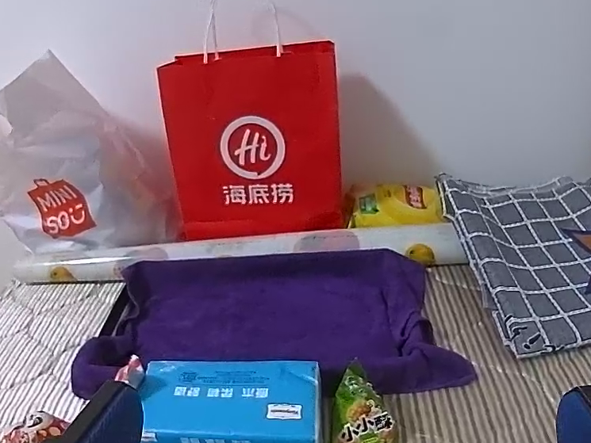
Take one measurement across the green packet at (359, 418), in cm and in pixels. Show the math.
Real size ≈ 5.2 cm
Edges: (331, 416), (395, 422)
Apparent size = sqrt((395 - 331)^2 + (422 - 416)^2) = 64 px
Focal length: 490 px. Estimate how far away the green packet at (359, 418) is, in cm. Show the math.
Distance = focal length * real size / apparent size = 490 * 5.2 / 64 = 39.8 cm
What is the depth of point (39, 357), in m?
0.482
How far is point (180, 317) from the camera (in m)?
0.544
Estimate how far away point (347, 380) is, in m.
0.384
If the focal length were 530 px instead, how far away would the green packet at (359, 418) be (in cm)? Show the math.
Distance = focal length * real size / apparent size = 530 * 5.2 / 64 = 43.1 cm
